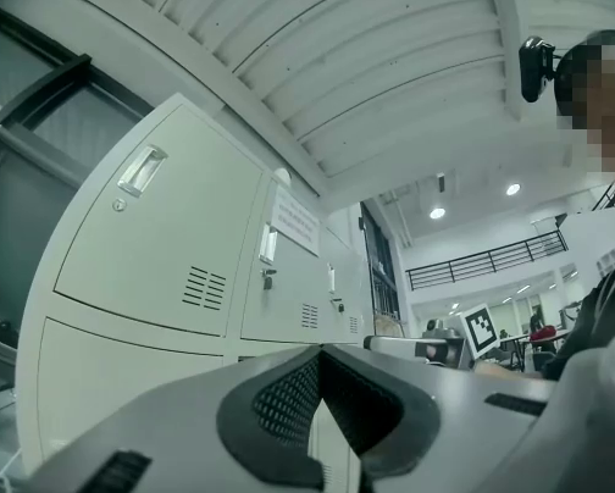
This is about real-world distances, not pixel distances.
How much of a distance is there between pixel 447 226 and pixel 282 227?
7.461m

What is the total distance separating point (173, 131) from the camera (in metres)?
0.298

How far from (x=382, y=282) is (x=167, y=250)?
4.600m

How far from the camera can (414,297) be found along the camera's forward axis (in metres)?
5.849

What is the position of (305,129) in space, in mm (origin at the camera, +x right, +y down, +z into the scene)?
(-20, -984, 1430)

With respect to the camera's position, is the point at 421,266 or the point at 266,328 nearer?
the point at 266,328

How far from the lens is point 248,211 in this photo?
1.370ft

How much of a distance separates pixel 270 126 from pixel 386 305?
423.2cm

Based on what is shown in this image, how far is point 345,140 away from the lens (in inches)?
58.82

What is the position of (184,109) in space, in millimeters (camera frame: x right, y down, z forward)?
(-278, -315, 326)

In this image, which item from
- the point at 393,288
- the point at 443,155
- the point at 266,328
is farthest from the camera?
the point at 393,288

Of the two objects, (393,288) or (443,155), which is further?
(393,288)

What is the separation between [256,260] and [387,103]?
1.540m

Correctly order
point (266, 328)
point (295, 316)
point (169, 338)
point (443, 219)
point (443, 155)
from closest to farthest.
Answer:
point (169, 338), point (266, 328), point (295, 316), point (443, 155), point (443, 219)

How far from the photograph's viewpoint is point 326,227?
0.722m

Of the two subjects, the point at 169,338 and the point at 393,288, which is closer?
the point at 169,338

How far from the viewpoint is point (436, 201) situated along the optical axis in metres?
5.074

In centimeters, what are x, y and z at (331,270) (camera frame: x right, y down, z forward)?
(8.7, 8.7, 66.7)

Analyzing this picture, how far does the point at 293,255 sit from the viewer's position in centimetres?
50.9

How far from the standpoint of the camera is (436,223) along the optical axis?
583.7 cm

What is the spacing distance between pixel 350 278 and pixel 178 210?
2.246 feet

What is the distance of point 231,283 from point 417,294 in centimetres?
701.9

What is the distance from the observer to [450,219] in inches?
216.66
